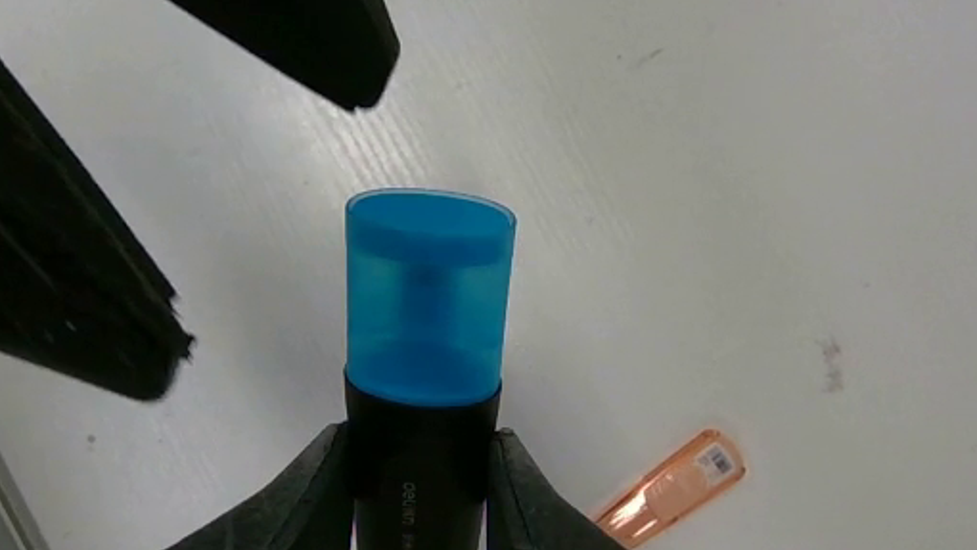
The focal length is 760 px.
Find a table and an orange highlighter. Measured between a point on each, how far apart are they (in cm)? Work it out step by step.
Table: at (817, 123), depth ~ 36.6 cm
Orange highlighter: at (669, 487), depth ~ 35.4 cm
Gap across the image ~ 19.2 cm
Depth gap = 36.6 - 35.4 = 1.2 cm
Total distance = sqrt(gap across the image**2 + depth gap**2) = sqrt(19.2**2 + 1.2**2) = 19.2 cm
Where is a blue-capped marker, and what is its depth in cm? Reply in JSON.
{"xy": [428, 299], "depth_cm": 11.4}
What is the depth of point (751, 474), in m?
0.364
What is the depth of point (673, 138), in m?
0.368
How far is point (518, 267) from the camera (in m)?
0.369
